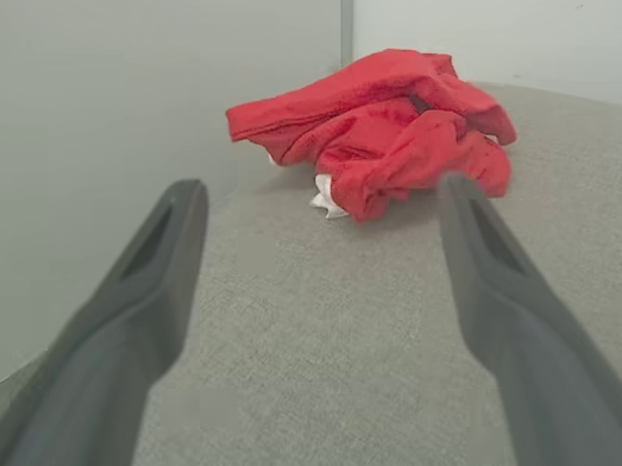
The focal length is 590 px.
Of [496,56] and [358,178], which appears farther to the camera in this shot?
[496,56]

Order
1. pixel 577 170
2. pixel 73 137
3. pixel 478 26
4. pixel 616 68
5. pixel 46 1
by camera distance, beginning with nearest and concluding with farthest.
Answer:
pixel 577 170 → pixel 46 1 → pixel 73 137 → pixel 616 68 → pixel 478 26

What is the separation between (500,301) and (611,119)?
0.468 meters

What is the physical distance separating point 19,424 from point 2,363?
23.75 inches

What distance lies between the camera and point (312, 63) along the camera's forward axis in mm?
830

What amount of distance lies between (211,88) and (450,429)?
54.1 cm

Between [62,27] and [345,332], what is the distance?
1.335ft

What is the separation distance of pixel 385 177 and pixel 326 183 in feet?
0.179

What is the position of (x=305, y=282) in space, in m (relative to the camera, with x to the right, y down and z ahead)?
(-0.003, 0.027, 0.339)

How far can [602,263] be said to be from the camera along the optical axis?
31.9 centimetres

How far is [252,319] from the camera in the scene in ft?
1.060

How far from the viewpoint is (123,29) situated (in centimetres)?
57.7

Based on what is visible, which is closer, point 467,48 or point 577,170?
point 577,170

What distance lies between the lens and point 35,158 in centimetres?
55.3

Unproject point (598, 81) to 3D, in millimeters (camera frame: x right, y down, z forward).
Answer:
(359, -188, 687)

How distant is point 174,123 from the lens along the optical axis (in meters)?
0.674

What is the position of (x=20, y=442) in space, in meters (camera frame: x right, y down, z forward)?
(-0.031, 0.022, 0.066)

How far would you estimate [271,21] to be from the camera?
0.737 m

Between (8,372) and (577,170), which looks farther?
(8,372)

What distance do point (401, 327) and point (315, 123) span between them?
0.153 metres

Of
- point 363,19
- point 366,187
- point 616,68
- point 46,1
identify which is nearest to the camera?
point 366,187

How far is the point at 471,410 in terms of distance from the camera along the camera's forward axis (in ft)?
0.862

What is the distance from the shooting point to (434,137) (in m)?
0.345
